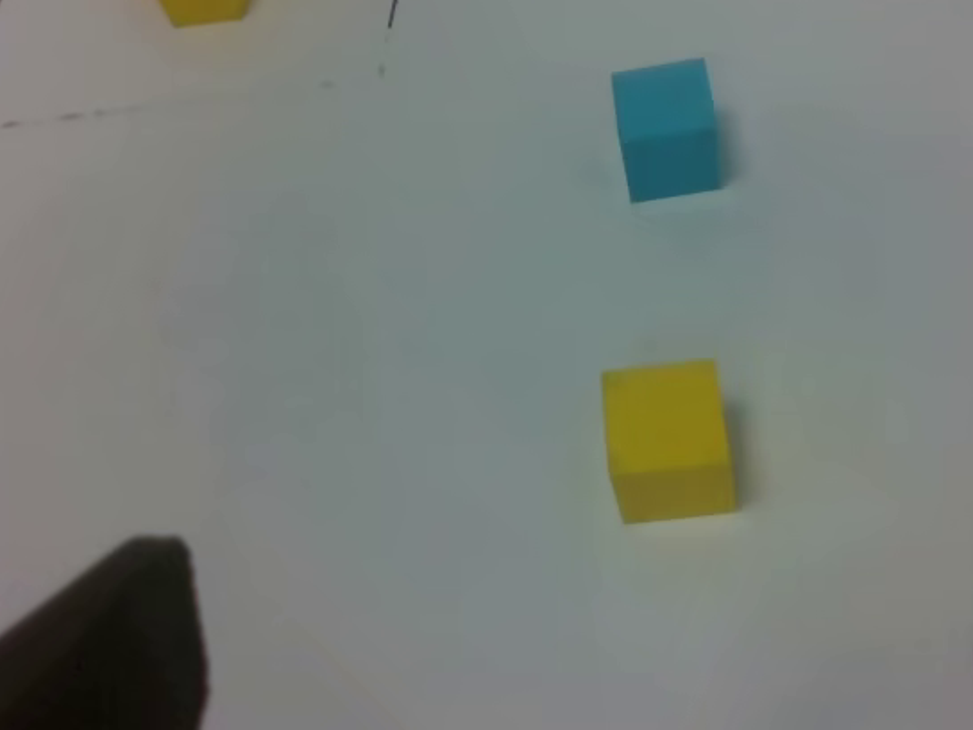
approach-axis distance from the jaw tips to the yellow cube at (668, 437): 204 mm
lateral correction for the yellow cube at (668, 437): right
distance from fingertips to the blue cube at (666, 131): 320 mm
